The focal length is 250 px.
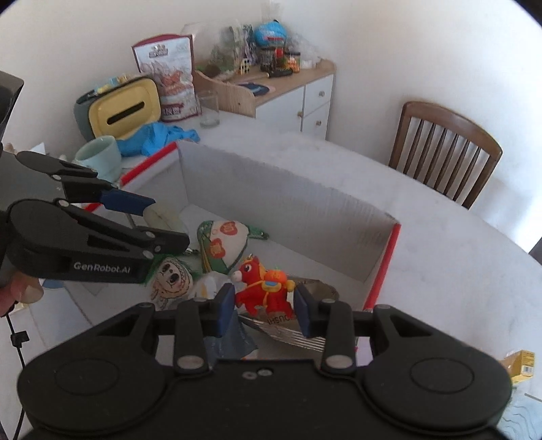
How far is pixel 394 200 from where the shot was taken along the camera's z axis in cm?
38.1

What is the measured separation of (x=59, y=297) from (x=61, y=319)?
0.119ft

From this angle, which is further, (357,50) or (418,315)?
(357,50)

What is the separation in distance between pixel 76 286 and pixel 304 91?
0.838m

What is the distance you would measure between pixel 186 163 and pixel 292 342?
0.252 metres

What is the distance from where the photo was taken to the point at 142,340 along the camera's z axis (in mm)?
64

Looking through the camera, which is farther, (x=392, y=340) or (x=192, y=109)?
(x=192, y=109)

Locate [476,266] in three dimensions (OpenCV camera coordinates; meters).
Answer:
(0.332, 0.056, 0.291)

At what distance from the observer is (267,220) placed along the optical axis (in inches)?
11.97

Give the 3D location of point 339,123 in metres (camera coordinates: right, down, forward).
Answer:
(0.347, -0.509, 1.077)

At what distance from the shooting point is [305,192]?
247mm

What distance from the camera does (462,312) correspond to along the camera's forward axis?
24.7cm

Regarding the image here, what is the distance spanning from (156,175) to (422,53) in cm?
102.0

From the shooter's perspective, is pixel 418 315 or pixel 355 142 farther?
pixel 355 142

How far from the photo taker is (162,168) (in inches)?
11.43

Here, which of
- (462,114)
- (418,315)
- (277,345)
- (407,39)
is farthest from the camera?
(462,114)

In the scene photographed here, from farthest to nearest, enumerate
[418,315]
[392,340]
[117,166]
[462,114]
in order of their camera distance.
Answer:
[462,114]
[117,166]
[418,315]
[392,340]

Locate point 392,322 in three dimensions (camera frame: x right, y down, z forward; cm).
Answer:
(4.7, 3.4, 8.1)

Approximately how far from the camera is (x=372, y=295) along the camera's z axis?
160 mm

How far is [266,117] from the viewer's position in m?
0.648

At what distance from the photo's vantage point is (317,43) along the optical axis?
0.855 meters

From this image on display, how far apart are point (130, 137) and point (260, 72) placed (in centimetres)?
57.5

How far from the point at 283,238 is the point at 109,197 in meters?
0.201
